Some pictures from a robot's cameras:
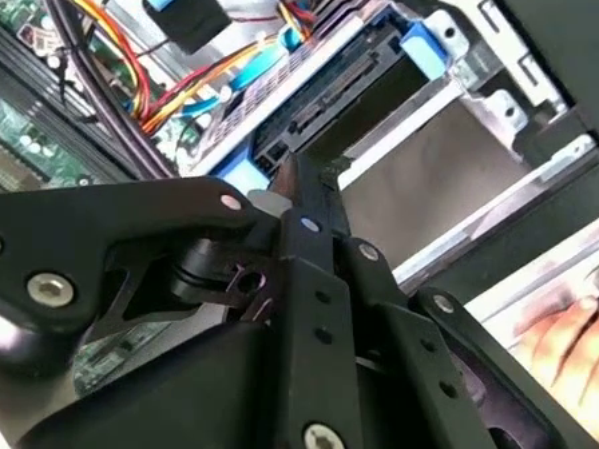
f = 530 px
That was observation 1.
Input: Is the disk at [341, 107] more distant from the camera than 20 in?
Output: no
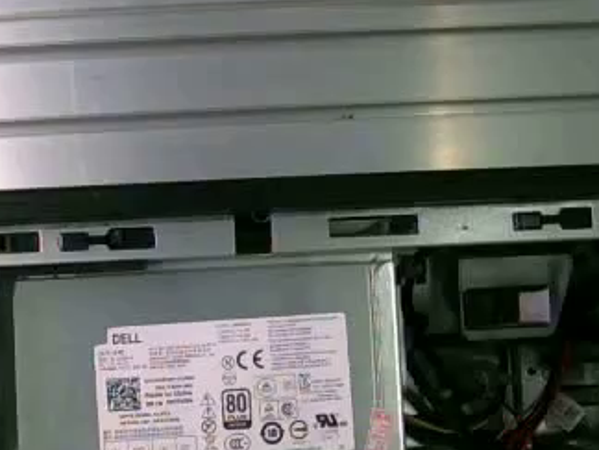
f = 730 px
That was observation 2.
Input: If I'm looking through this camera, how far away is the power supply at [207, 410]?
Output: 8.5 in
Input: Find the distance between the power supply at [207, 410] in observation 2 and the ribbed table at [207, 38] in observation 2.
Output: 9.4 in
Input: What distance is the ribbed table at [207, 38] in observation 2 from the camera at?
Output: 15.6 in
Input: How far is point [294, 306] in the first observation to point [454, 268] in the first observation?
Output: 5.0 in
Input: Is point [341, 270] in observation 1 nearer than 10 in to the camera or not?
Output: yes
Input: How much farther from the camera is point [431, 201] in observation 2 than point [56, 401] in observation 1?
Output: 6.1 in
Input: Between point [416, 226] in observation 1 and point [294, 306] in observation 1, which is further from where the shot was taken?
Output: point [416, 226] in observation 1
